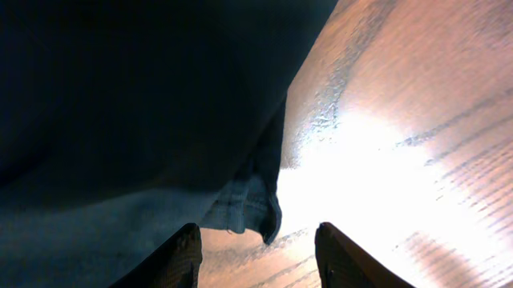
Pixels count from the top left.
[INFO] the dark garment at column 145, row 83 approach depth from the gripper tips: 4.0 cm
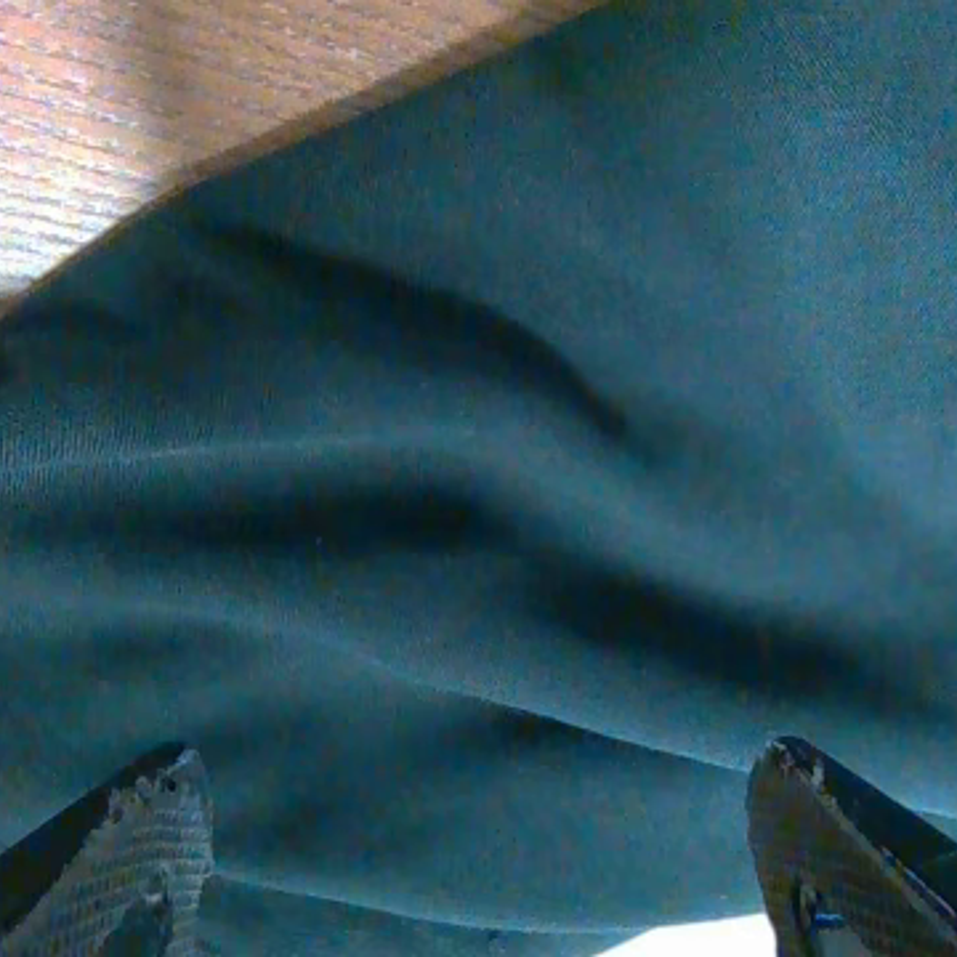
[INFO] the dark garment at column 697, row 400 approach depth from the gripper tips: 11.5 cm
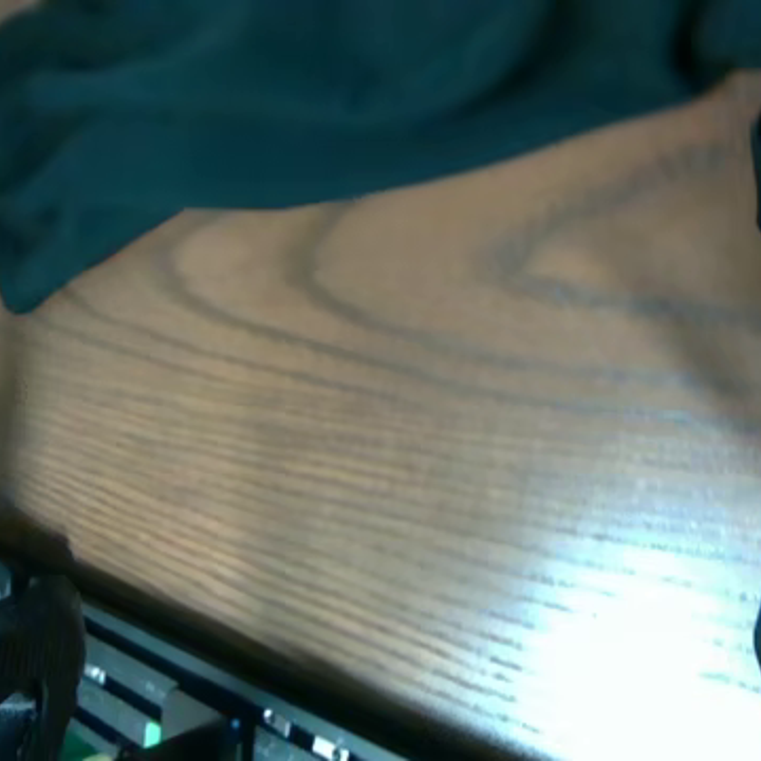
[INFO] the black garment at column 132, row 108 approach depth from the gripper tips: 26.8 cm
